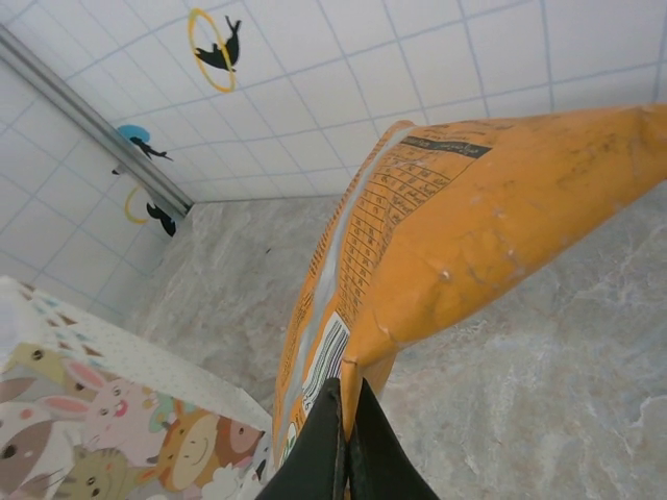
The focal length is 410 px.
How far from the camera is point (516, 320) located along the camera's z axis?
1.225 ft

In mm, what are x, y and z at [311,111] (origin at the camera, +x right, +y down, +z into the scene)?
(-33, -173, 508)

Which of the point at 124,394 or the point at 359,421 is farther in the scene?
the point at 124,394

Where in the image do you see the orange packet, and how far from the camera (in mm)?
[470,209], 86 mm

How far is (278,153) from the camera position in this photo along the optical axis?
60.2 cm

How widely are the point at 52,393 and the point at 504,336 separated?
34.2cm

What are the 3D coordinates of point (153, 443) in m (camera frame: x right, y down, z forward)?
(-0.123, 0.130, 0.272)

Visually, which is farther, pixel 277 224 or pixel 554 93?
pixel 277 224

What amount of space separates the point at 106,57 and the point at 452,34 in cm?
46.6

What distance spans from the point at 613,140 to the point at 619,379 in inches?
12.15

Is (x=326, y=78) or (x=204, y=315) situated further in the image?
(x=204, y=315)

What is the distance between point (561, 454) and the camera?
30.0 cm

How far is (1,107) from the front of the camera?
59.6 cm

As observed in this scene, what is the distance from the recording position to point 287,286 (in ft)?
1.774

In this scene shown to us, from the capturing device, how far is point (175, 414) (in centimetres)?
28.7

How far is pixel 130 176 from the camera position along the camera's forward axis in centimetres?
75.7

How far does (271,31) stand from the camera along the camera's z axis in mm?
428

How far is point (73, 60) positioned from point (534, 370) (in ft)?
2.323
